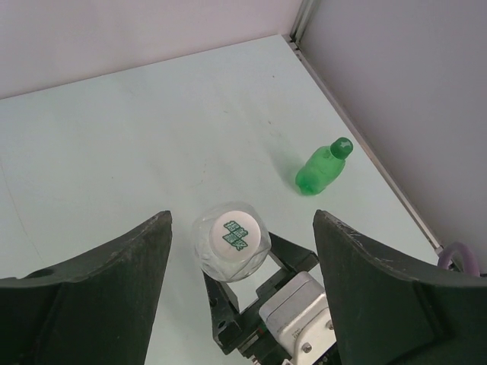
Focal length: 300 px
1. Of the statements the green bottle at pixel (325, 165) is nearer or the white cap at pixel (236, 231) is nearer, regarding closeness to the lens, which one is an error?
the green bottle is nearer
2. If the photo were rotated 180 degrees, would the white cap at pixel (236, 231) be to the right or left of the green cap at pixel (342, 147)?
right
3. If a caption for this image read 'the white cap at pixel (236, 231) is on the right, the green bottle at pixel (325, 165) is on the left', would the caption contain an error?
yes
4. Would a small leftward step of the gripper, as seen by the wrist camera, shrink its side-to-side gap to the green bottle at pixel (325, 165)?
no
